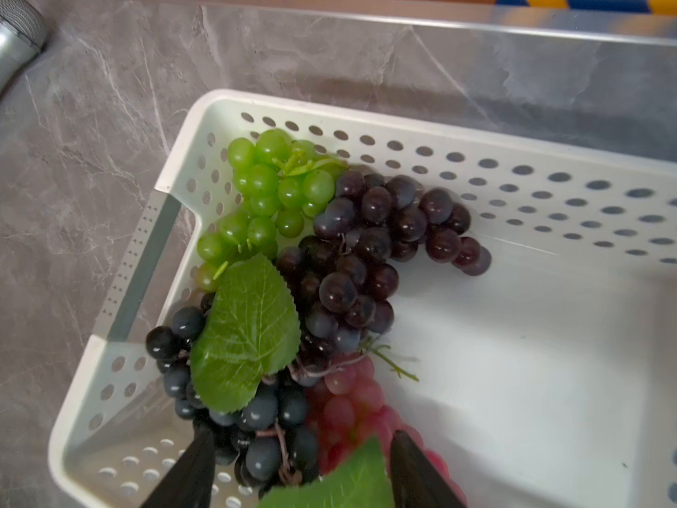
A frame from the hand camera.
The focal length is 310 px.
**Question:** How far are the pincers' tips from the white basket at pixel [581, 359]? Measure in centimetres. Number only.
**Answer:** 18.6

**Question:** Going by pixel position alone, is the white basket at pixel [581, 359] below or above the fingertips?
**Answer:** above

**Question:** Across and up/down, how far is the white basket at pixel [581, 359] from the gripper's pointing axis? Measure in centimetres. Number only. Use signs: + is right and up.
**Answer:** [16.3, -3.7]

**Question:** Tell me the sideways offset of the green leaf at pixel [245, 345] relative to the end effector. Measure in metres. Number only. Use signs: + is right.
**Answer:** -0.031

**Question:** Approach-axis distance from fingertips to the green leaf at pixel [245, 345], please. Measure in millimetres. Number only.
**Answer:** 68

